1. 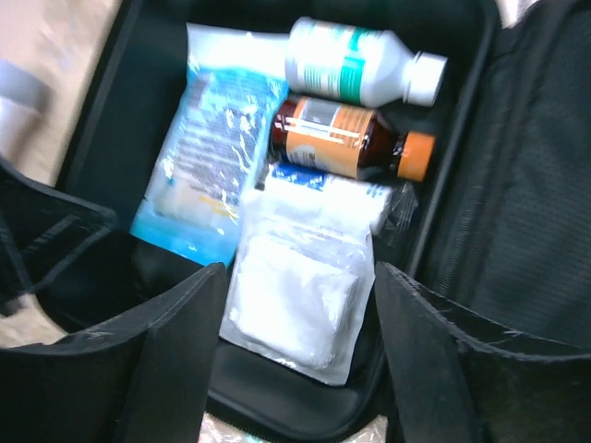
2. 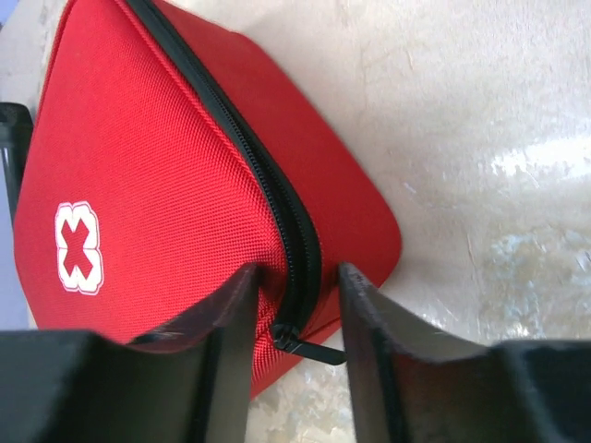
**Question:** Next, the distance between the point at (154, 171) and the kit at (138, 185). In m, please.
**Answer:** 0.014 m

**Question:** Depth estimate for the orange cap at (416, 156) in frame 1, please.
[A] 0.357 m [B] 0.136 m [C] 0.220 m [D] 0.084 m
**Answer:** C

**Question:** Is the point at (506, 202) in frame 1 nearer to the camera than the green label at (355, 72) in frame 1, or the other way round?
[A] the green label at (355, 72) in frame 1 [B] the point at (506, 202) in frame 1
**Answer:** B

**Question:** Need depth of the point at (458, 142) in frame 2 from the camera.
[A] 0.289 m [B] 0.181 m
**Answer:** B

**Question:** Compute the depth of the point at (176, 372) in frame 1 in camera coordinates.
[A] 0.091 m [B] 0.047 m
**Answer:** A

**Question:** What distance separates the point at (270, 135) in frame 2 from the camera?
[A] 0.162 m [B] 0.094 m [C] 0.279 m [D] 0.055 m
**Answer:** A

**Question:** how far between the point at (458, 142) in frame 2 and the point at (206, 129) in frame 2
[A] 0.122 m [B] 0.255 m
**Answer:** A

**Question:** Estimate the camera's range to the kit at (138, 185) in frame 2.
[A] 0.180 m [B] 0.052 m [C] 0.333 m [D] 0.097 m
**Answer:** A

